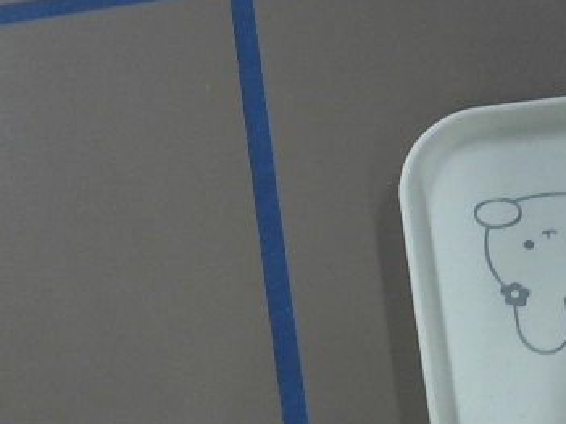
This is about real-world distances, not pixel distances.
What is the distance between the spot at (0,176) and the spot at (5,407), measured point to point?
About 0.096 m apart.
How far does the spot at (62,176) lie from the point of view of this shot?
Around 0.322 m.
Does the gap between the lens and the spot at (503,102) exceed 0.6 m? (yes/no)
No.
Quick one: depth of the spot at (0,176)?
0.326 m, roughly.
